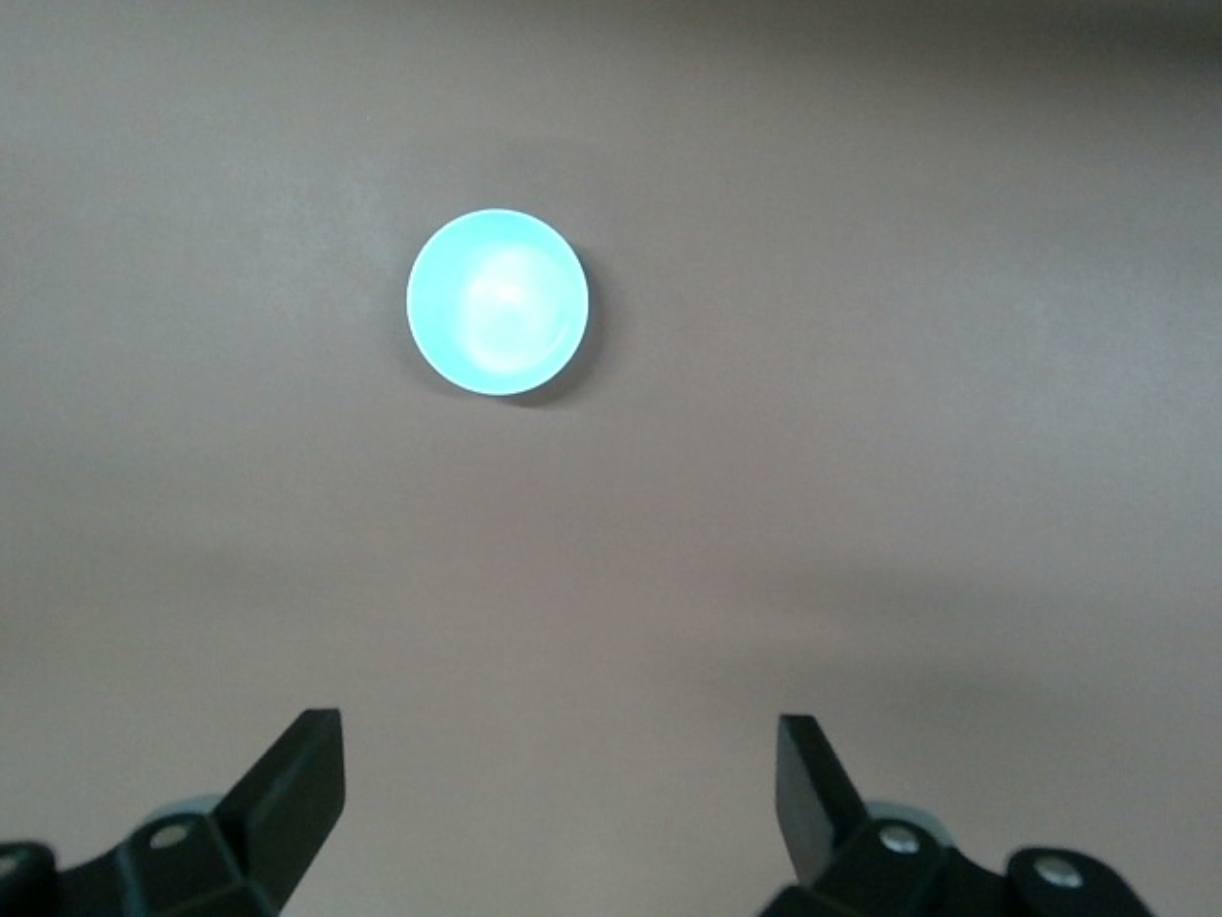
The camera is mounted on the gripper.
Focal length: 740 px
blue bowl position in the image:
(495, 302)
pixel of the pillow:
pillow not found
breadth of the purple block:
not found
